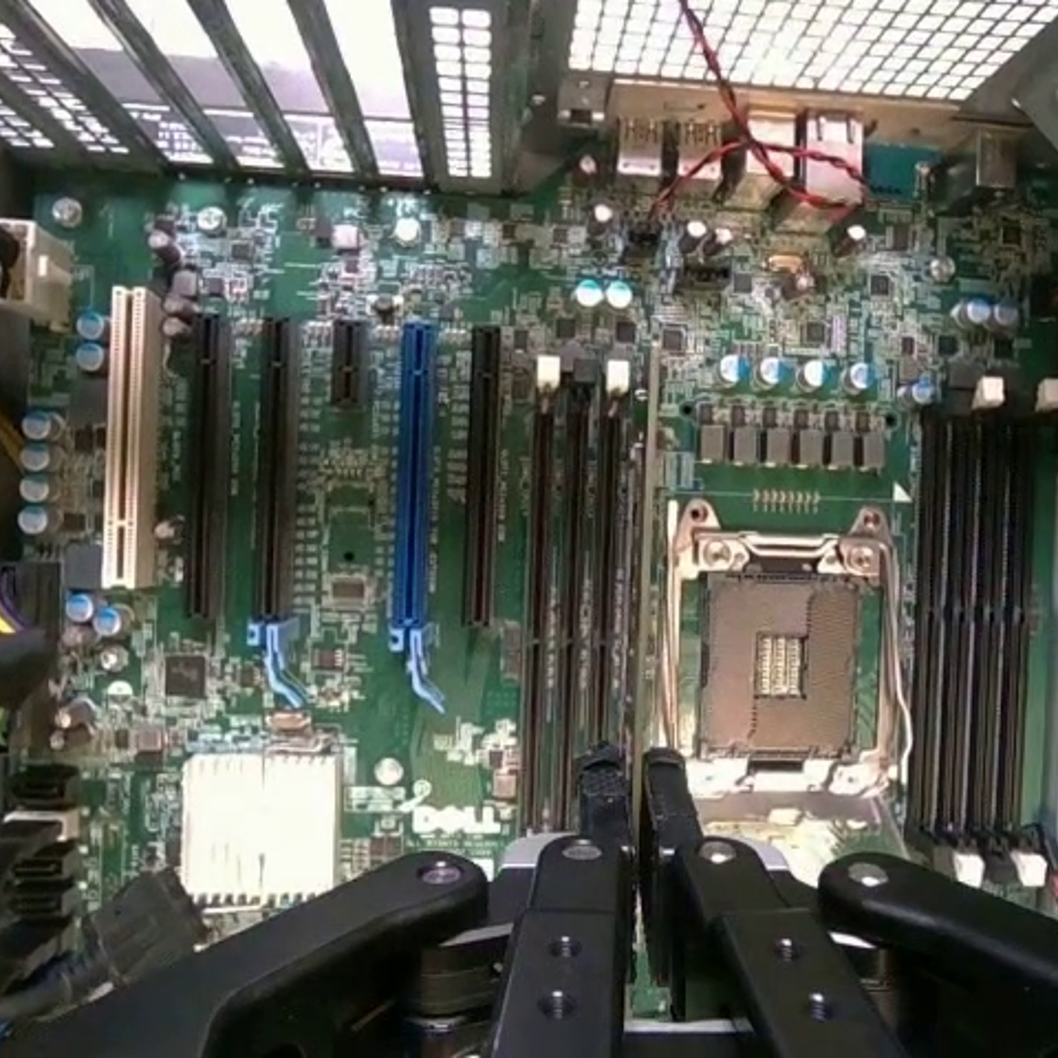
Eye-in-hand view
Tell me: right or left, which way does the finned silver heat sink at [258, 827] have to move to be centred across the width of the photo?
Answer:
right
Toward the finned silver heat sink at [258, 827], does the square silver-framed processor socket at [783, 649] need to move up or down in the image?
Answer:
down
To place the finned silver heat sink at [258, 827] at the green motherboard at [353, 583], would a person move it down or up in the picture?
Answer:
up
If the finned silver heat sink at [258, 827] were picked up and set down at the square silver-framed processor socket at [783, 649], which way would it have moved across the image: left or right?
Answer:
right
